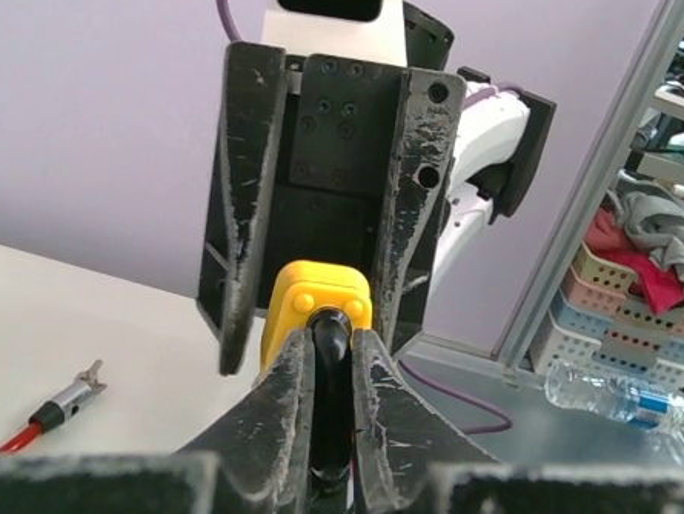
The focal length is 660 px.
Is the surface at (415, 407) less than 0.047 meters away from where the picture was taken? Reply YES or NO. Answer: NO
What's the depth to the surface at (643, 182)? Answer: about 0.881 meters
